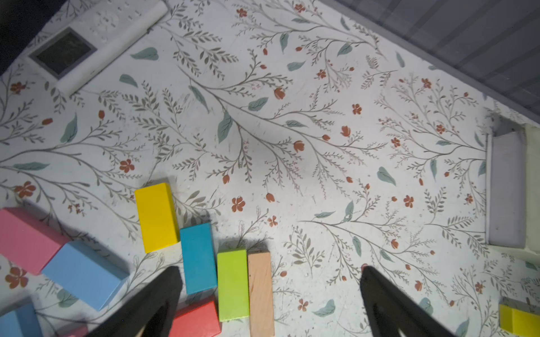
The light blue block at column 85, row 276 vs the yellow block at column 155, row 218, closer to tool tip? yellow block
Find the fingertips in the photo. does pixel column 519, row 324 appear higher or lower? Lower
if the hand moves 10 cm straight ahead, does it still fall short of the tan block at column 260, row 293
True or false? False
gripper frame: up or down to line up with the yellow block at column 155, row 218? down
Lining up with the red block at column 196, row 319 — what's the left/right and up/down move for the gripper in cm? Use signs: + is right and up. (-7.1, -11.6)
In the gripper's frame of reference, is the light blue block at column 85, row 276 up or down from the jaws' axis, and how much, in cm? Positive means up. -7.2
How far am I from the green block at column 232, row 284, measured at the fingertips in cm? 12.2
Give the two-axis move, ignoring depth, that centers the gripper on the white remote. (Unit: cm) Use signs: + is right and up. (-19.3, +11.2)
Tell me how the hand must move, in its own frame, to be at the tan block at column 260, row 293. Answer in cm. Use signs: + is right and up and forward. (-1.0, -11.0, +5.8)
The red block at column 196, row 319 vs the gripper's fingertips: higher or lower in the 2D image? Lower
